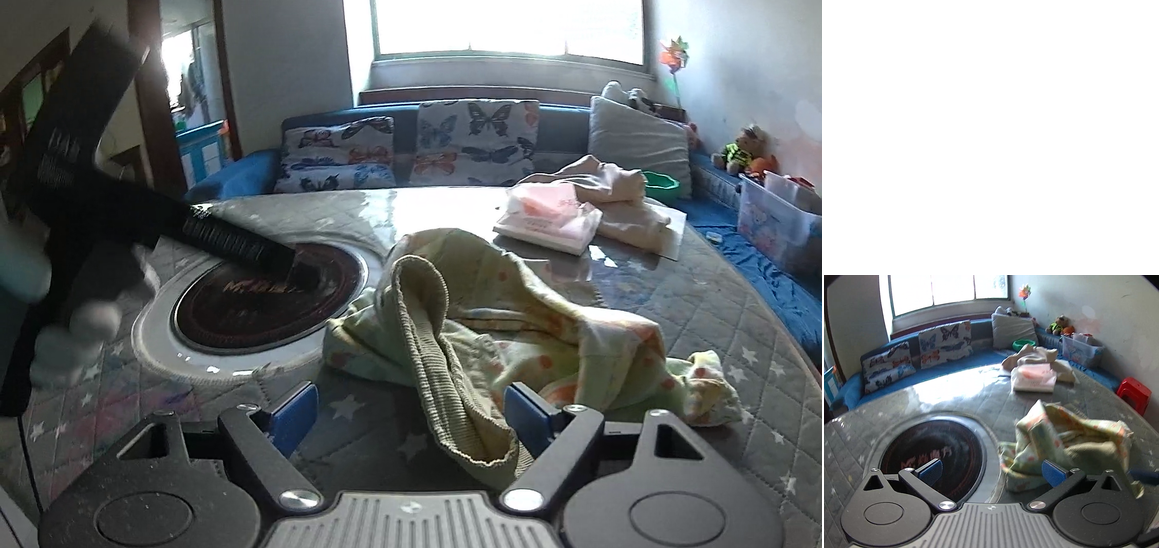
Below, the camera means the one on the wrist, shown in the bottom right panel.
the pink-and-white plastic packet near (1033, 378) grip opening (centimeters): 8.3
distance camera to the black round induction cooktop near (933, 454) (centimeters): 30.9
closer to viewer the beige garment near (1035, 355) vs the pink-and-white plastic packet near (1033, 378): pink-and-white plastic packet
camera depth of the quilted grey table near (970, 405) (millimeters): 423
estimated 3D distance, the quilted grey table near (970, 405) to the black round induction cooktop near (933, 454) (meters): 0.173
